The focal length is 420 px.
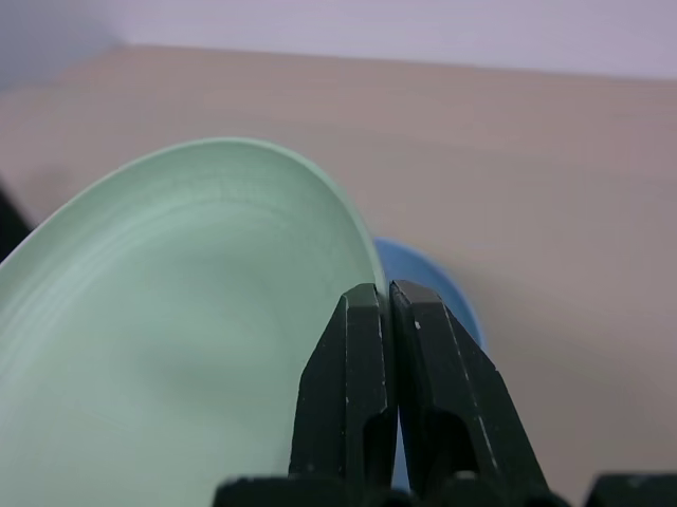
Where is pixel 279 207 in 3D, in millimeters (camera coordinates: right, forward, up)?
(-20, 154, 18)

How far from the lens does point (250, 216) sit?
16.4cm

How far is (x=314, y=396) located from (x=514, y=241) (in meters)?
0.256

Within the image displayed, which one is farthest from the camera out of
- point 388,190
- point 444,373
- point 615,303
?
point 388,190

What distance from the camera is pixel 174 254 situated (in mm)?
174

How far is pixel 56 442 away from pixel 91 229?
88 mm

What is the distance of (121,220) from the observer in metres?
0.187

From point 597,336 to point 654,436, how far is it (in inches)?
2.11

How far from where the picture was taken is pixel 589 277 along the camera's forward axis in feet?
0.839

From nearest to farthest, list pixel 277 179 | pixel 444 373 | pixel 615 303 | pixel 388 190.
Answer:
pixel 444 373, pixel 277 179, pixel 615 303, pixel 388 190

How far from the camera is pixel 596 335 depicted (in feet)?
0.747

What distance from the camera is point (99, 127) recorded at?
54.5 centimetres

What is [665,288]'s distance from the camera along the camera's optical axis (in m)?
0.244

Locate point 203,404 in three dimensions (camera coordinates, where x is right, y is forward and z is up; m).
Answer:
(-0.042, 0.134, -0.048)

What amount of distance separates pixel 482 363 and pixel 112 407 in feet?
0.473

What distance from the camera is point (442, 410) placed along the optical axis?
0.061m

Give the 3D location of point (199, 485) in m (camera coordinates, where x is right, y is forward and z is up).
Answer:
(-0.039, 0.121, -0.067)

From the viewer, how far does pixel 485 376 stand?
0.066 meters

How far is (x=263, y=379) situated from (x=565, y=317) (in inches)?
7.44

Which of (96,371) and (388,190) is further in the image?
(388,190)

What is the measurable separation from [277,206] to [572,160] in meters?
0.294

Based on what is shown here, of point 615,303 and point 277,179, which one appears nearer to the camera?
point 277,179

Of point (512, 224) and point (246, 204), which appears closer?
point (246, 204)
